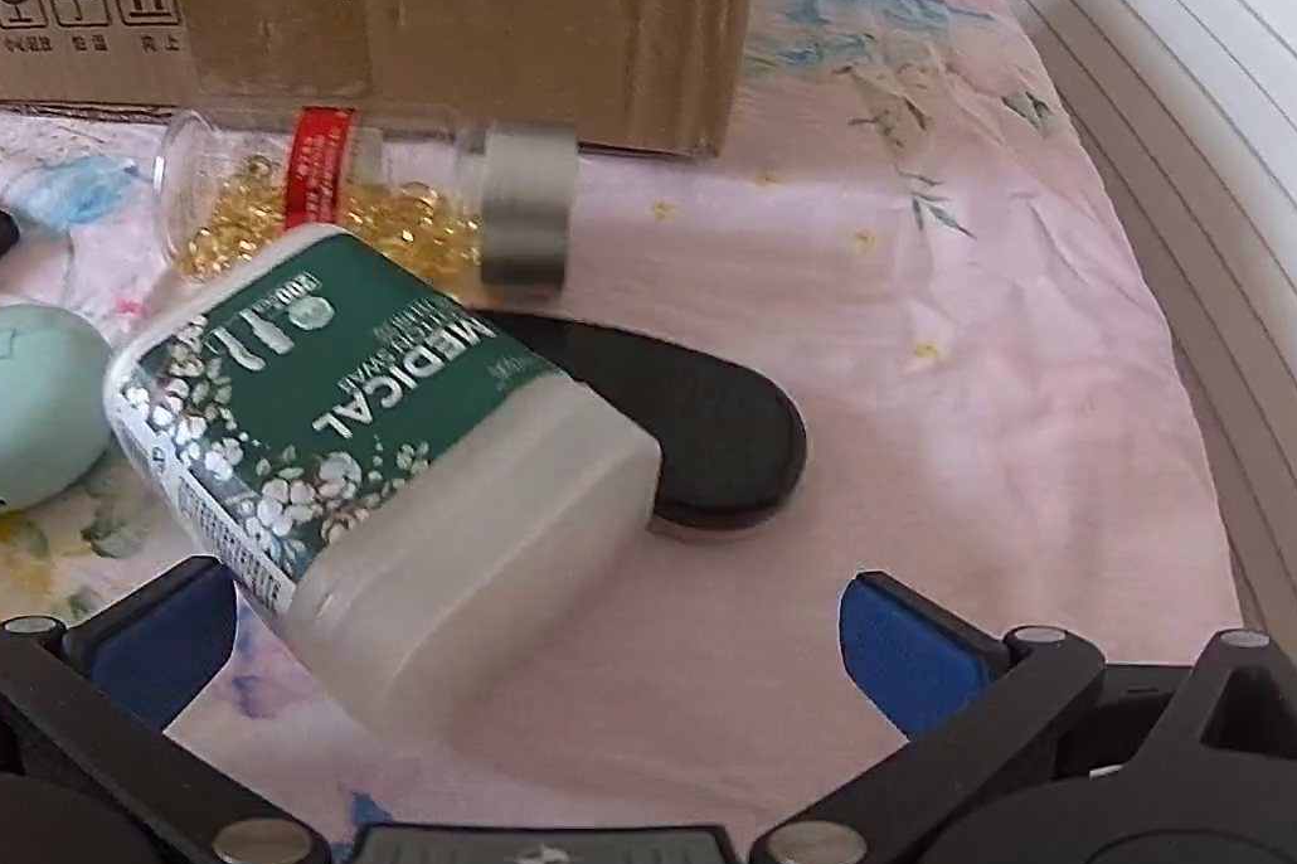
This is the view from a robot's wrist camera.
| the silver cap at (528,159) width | 19 mm |
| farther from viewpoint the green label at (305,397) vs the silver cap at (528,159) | The silver cap |
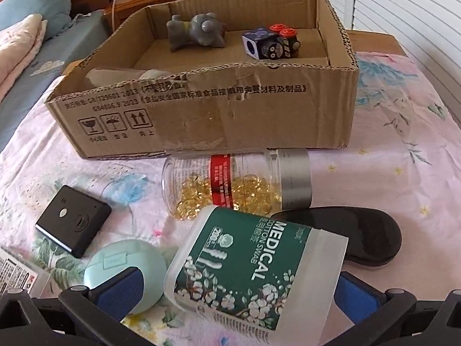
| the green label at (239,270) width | 54 mm |
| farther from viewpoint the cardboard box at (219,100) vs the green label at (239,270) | The cardboard box |
